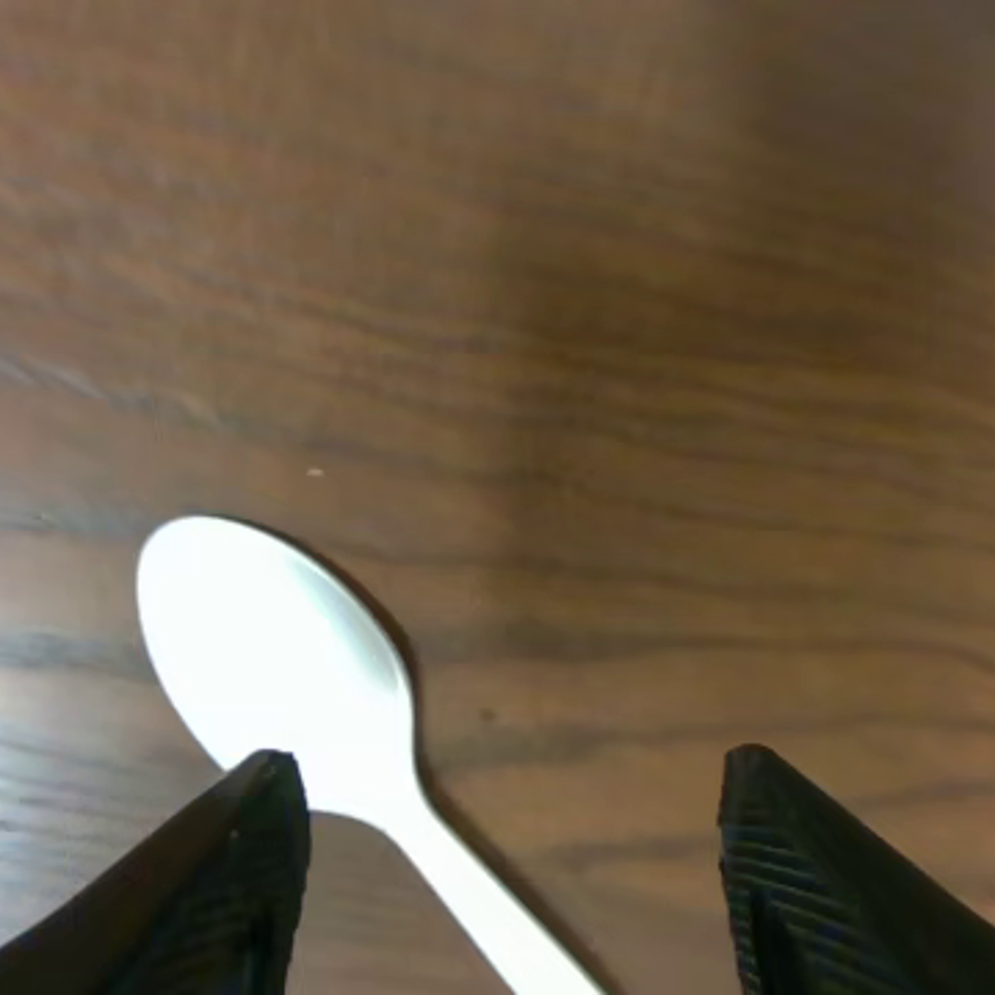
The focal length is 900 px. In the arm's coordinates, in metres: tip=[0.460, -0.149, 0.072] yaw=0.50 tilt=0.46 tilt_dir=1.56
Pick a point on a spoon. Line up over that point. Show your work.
Spoon: pixel (275, 659)
Spot straight below the gripper: (401, 662)
Gap right in the picture ≈ -0.023 m
Gap up in the picture ≈ 0.001 m
Picture right, in the arm's axes = (cos(yaw), sin(yaw)) = (cos(0.50), sin(0.50)) = (0.878, 0.479)
Picture up, in the arm's axes = (-sin(yaw), cos(yaw)) = (-0.479, 0.878)
Move = gap right × picture right + gap up × picture up = -0.023 × (0.878, 0.479) + 0.001 × (-0.479, 0.878) = (-0.021, -0.010) m
Goal = tip + move = (0.460, -0.149) + (-0.021, -0.010) = (0.439, -0.159) m
Distance to move = √((-0.021)² + (-0.010)²) = 0.023 m
Lined up before the move (within 0.02 m)? 0.023 ≥ 0.02, so no
